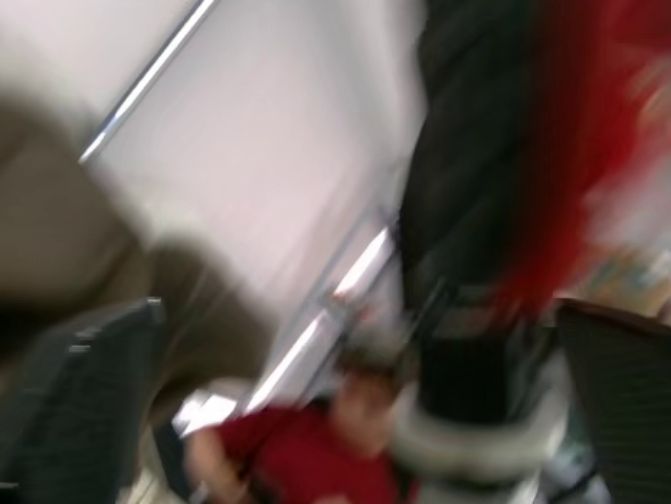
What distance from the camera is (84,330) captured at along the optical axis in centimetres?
7.7

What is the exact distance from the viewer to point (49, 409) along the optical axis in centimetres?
6.3

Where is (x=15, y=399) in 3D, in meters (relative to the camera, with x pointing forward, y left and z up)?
(0.064, 0.037, -0.017)

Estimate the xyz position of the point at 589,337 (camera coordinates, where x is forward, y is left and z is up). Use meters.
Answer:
(0.096, -0.042, -0.014)

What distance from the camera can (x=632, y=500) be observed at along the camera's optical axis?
0.08 m

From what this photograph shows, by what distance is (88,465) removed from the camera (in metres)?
0.07

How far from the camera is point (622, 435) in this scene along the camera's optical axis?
0.08m

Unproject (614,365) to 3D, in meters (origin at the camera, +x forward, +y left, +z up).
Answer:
(0.087, -0.042, -0.017)

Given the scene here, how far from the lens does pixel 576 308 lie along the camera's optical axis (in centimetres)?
10.2

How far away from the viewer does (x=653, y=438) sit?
0.08 meters

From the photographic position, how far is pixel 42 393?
6.4 centimetres

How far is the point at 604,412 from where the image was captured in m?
0.09
